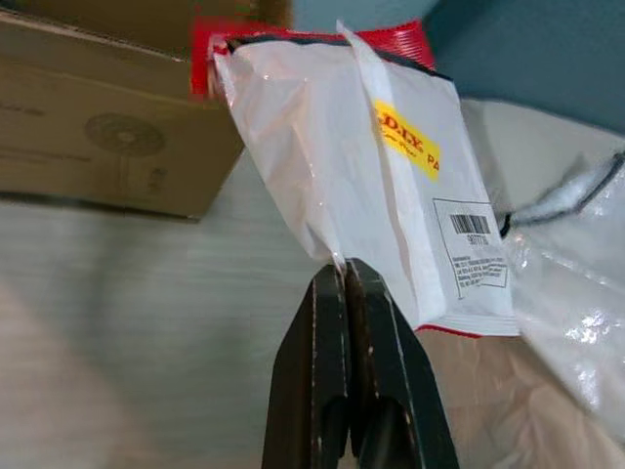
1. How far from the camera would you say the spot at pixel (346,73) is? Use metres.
about 0.140 metres
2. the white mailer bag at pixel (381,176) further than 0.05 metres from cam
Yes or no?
yes
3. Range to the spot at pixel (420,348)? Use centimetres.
about 7.4 centimetres
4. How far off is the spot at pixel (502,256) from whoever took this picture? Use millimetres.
about 175 millimetres
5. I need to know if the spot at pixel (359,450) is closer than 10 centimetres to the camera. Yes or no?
yes
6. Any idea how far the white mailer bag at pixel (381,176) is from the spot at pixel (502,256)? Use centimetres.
about 7.8 centimetres
